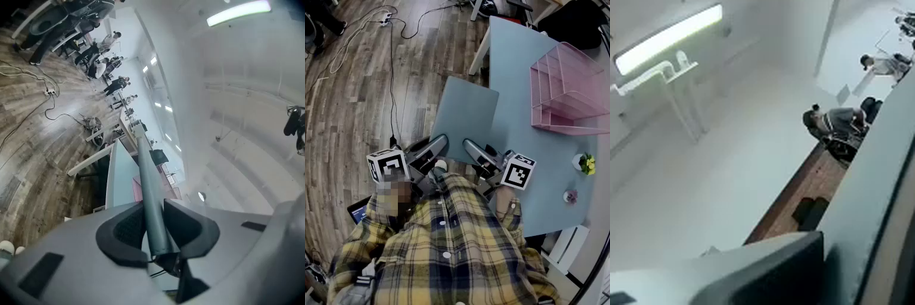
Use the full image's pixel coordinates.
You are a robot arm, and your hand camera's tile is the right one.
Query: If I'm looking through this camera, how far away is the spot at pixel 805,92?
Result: Roughly 3575 mm
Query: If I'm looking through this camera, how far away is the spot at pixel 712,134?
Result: Roughly 3258 mm
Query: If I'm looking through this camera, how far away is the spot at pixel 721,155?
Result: Roughly 3111 mm
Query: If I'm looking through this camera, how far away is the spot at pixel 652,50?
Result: Roughly 2035 mm
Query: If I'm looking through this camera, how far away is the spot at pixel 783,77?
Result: Roughly 3734 mm
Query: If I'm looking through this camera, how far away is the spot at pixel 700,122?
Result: Roughly 2965 mm
